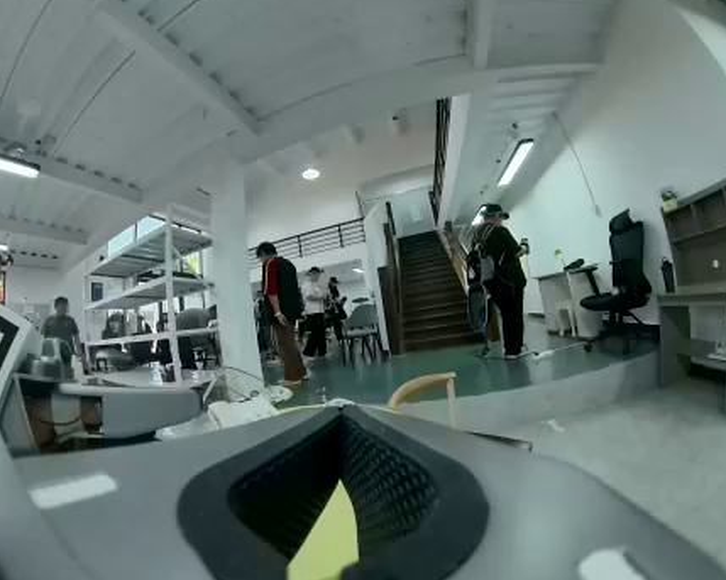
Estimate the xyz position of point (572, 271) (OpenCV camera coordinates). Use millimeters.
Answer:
(2079, -168, 2164)

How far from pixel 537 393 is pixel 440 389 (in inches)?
27.06

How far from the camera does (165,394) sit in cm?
13.6

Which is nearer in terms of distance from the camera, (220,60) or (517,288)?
(220,60)

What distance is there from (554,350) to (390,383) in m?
1.573

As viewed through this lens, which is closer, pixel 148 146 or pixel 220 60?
pixel 220 60

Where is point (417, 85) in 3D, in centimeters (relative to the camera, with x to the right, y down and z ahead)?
(44.6, -157.8, 164.3)

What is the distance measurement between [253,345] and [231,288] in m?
0.512

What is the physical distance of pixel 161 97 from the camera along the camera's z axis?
133.5 cm

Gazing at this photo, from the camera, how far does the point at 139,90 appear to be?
46.53 inches

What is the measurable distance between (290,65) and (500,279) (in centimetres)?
249.0

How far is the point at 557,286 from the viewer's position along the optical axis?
2.612m

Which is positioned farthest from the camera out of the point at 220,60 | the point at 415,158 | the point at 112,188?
the point at 415,158

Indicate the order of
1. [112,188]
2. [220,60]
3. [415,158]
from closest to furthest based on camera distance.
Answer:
[220,60] → [112,188] → [415,158]

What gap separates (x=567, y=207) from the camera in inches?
99.80

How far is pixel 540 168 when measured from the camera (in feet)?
9.386

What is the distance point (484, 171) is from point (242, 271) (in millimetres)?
3577

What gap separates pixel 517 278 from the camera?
2.208 m

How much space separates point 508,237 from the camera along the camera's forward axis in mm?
2173

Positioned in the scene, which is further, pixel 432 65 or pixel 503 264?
pixel 503 264

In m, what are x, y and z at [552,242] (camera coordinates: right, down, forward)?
(2.592, -0.623, 3.056)

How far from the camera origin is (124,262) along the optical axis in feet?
6.483

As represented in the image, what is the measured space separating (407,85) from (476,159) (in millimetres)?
1663
